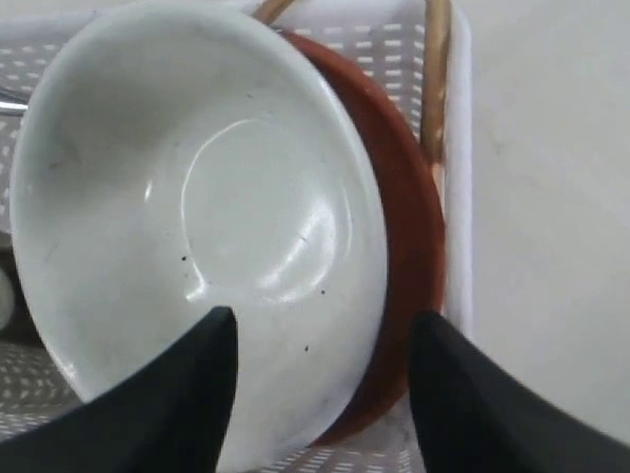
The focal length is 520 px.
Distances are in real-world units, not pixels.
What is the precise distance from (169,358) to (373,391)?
0.095m

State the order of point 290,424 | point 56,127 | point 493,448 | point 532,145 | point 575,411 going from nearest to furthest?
point 493,448, point 290,424, point 56,127, point 575,411, point 532,145

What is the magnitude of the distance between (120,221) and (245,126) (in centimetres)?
5.7

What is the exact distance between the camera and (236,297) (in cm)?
18.6

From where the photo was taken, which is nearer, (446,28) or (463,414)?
(463,414)

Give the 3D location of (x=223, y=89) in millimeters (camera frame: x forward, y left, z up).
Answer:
(169, 30, 49)

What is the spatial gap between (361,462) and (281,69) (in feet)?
0.455

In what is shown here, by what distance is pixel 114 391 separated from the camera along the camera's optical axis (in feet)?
0.262

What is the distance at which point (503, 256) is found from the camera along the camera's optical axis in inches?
8.18

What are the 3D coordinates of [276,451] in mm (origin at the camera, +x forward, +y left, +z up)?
(139, 10, -56)

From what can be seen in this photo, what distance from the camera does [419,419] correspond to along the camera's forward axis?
0.366 feet

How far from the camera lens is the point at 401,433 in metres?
0.199

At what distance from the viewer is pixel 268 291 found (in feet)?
0.601

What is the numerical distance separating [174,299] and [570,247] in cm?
15.1

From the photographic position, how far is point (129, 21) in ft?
0.470

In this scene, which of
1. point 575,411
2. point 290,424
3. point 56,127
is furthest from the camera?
point 575,411

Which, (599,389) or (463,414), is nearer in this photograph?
(463,414)

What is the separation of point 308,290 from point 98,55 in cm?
9.9

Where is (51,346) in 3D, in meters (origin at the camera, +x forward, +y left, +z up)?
(0.167, 0.084, -0.035)

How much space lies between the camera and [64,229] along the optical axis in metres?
0.178

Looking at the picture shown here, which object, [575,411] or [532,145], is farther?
[532,145]

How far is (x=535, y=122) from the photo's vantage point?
22.2 cm

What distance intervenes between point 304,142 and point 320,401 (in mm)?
84
